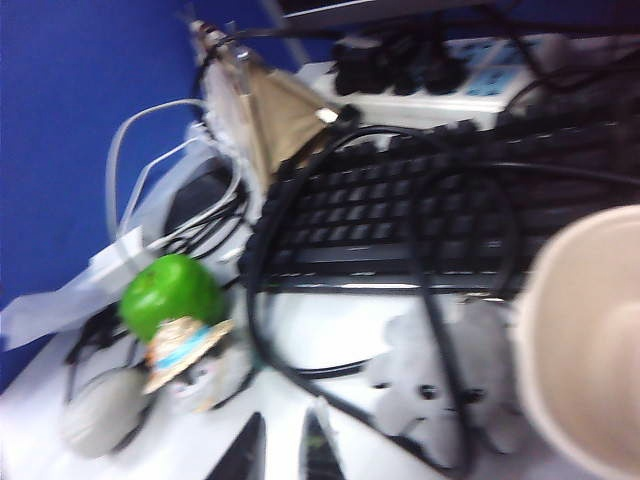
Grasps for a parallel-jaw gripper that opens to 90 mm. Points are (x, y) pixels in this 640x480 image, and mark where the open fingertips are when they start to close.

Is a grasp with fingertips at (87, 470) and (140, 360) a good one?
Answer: Yes

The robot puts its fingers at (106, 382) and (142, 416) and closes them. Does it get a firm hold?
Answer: Yes

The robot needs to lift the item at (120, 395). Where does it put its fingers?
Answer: [[88, 468], [136, 361]]

